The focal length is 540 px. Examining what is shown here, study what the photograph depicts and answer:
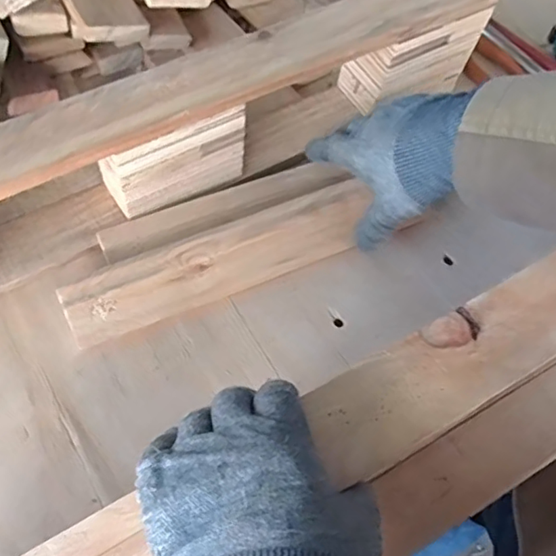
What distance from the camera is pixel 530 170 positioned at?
14.24 inches

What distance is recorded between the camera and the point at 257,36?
481 mm

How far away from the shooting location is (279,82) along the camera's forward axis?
0.466 meters

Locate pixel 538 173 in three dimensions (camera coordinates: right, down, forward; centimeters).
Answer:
(16.1, -6.3, 35.9)

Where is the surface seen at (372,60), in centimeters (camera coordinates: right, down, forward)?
(8.6, -20.1, 54.5)

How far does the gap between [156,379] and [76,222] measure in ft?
0.556

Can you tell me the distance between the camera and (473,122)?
380 mm

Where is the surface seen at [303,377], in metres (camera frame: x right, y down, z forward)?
(0.020, 0.085, 0.445)

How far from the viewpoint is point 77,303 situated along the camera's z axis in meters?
0.437

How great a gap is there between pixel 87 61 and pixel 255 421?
441 mm

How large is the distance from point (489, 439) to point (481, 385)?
11.7 cm

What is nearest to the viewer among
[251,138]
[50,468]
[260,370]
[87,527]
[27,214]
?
[87,527]

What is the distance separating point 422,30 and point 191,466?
0.438 metres

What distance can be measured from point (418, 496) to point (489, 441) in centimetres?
7.9

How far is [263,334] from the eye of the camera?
466mm

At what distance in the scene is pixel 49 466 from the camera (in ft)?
1.280

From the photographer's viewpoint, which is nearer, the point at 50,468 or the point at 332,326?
the point at 50,468

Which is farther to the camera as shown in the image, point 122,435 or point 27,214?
point 27,214

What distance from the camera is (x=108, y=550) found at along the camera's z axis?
0.263 meters

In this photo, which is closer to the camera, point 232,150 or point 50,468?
point 50,468

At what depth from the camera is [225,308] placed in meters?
0.479

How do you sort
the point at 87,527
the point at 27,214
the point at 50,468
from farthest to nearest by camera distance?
the point at 27,214
the point at 50,468
the point at 87,527

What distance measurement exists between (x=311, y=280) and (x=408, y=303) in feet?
0.290
